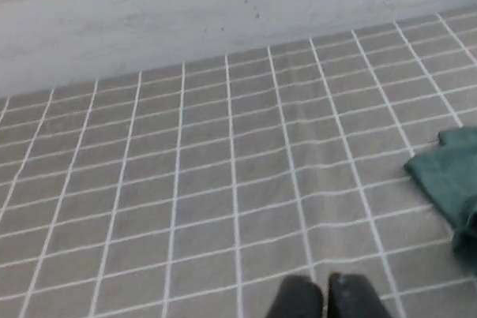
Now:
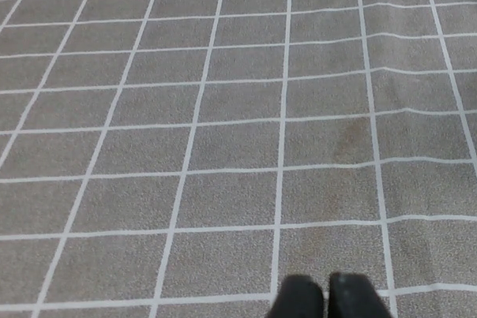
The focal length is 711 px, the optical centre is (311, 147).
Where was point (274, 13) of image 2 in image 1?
[223, 216]
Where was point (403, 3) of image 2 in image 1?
[335, 189]
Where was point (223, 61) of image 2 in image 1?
[182, 275]
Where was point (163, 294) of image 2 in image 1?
out of view
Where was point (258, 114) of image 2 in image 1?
out of view
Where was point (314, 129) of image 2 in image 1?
out of view
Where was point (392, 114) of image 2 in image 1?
hidden
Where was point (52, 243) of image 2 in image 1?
out of view
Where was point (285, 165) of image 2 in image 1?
out of view
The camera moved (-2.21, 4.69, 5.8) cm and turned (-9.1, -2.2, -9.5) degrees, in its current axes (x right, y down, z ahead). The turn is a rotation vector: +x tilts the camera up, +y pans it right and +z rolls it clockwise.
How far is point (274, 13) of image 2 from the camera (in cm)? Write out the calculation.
Same point in image 1: (223, 216)
Lens distortion: small
Without the rotation = (223, 216) rotated by (9.1, 2.2, 9.5) degrees = (250, 90)
Shift in y = 90 - 13 = 77 px
Pixels from centre = 90 - 147 = -57 px
Depth = (focal length * move down - pixels from centre * move ahead) / shift = (711 * 4.69 - (-57) * 5.8) / 77 = (3334.59 - (-330.6)) / 77 = 3665.19 / 77 = 47.6 cm
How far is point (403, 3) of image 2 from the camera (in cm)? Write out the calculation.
Same point in image 1: (335, 189)
Lens distortion: small
Without the rotation = (335, 189) rotated by (9.1, 2.2, 9.5) degrees = (365, 82)
Shift in y = 82 - 3 = 79 px
Pixels from centre = 82 - 147 = -65 px
Depth = (focal length * move down - pixels from centre * move ahead) / shift = (711 * 4.69 - (-65) * 5.8) / 79 = (3334.59 - (-377)) / 79 = 3711.59 / 79 = 47.0 cm
